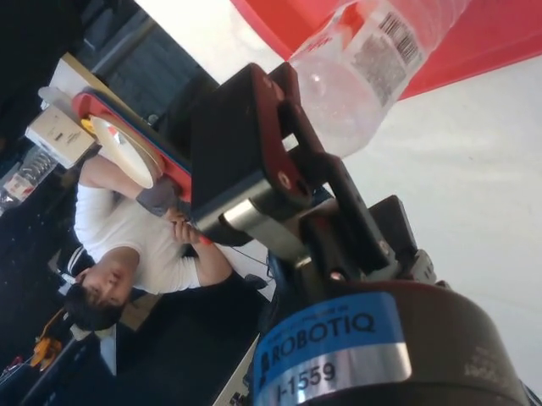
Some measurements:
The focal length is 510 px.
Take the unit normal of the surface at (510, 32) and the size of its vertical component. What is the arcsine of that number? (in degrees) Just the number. 84
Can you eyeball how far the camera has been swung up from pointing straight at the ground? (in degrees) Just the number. 71
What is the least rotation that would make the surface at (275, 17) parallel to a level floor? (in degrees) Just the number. 62
